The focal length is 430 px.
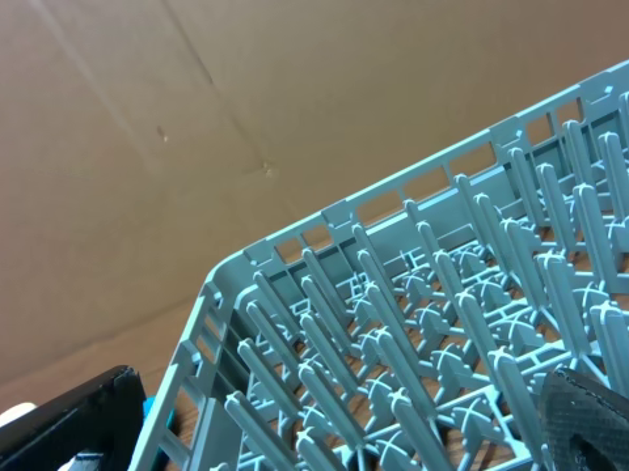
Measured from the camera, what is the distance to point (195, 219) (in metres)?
0.65

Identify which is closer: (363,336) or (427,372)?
(427,372)

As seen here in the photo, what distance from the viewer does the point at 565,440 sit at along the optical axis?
0.08 metres

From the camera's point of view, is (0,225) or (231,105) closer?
(231,105)

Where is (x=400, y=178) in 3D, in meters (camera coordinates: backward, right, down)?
(-0.428, 0.088, -0.058)

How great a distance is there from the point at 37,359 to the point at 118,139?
1.508ft

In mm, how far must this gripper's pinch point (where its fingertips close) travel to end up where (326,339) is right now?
248

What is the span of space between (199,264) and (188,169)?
155mm

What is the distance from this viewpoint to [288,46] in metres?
0.54

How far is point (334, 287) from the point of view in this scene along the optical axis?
459 millimetres

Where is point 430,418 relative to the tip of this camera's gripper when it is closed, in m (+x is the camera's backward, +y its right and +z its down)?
(-0.183, 0.071, 0.087)

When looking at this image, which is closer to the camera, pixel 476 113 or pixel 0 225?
pixel 476 113

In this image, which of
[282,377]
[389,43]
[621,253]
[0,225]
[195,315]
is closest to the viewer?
[621,253]

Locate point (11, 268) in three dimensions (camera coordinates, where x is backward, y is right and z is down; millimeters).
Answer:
(-707, -485, 54)

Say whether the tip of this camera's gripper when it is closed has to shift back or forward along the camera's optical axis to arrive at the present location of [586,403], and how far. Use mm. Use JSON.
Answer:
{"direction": "back", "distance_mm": 19}

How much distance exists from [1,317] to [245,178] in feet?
1.66

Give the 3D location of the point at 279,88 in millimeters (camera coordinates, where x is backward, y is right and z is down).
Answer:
(-558, -44, -193)

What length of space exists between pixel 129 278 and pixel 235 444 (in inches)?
17.35

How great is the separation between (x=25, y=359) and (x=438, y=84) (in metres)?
0.83

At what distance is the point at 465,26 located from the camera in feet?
1.67

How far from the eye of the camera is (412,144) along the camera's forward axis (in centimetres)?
57.7

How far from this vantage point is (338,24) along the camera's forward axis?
51.9 cm

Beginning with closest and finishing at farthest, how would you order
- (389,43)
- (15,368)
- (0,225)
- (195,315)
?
(195,315), (389,43), (0,225), (15,368)

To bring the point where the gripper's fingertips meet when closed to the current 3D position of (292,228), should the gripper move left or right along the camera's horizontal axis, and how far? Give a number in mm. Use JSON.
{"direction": "left", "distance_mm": 28}

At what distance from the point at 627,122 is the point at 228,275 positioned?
1.433 feet

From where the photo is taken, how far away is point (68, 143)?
1.995 ft

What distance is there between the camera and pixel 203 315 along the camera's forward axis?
1.286 feet
